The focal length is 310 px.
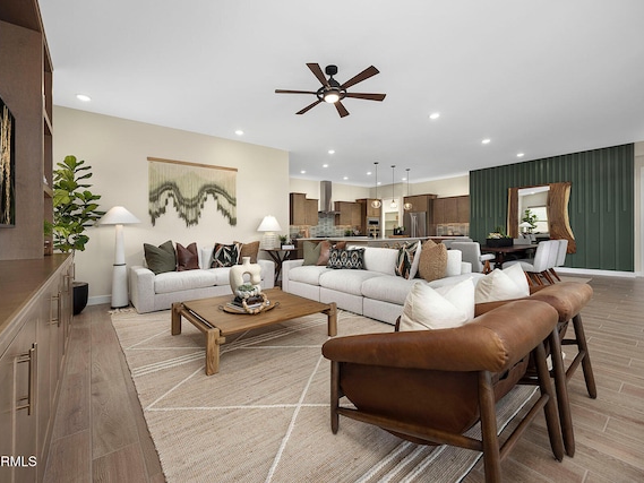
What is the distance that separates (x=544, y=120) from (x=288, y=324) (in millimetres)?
5077

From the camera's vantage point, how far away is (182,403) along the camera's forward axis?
1.85 metres

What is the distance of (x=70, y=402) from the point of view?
185 cm

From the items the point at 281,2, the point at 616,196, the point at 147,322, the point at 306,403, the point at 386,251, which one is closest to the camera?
the point at 306,403

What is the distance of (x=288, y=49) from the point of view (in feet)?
9.65

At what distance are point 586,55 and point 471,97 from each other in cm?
116

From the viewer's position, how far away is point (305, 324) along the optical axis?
11.0 feet

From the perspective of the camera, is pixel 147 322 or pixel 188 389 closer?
pixel 188 389

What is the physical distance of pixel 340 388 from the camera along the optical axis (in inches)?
58.3

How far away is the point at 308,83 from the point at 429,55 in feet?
4.46

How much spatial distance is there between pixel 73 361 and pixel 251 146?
455cm

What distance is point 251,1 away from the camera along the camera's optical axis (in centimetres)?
234

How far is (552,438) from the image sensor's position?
1.36 m

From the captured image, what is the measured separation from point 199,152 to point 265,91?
2108mm

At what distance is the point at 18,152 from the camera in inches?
88.2

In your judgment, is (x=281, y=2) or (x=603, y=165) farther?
(x=603, y=165)

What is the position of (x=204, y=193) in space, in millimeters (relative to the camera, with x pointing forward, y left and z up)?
(5348, 2074, 835)

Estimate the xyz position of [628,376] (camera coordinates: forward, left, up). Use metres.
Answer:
(2.17, -2.15, -0.94)

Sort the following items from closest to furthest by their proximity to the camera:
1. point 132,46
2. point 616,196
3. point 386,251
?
point 132,46 < point 386,251 < point 616,196

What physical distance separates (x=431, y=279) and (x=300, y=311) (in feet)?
5.13

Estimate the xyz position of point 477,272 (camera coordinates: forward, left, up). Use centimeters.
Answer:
(414, -209, -41)

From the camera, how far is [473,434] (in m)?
1.57

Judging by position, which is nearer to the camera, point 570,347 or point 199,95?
point 570,347
